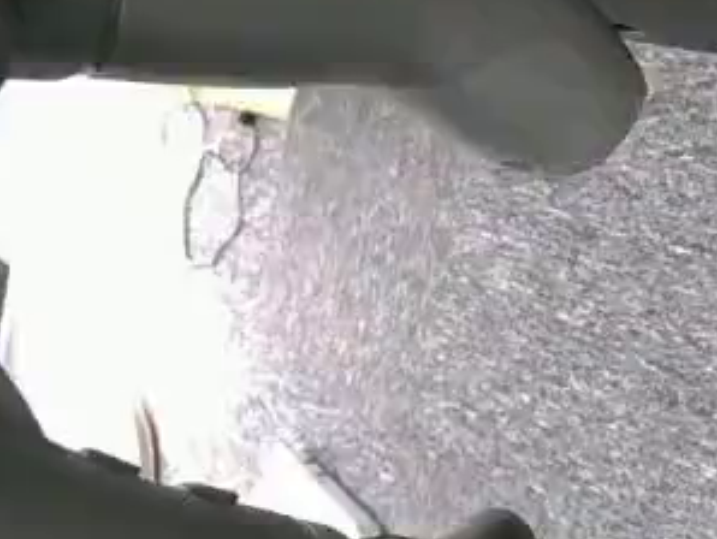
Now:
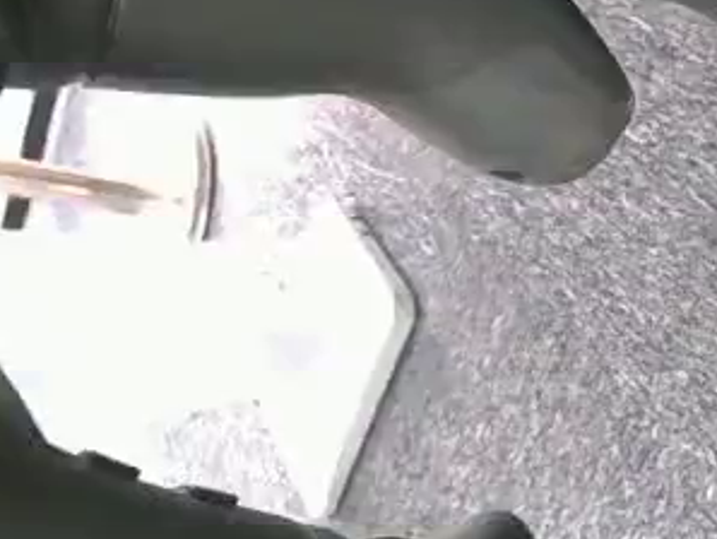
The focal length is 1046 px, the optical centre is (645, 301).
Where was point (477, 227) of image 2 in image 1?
[432, 443]
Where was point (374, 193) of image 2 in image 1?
[321, 433]
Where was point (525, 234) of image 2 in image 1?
[482, 439]
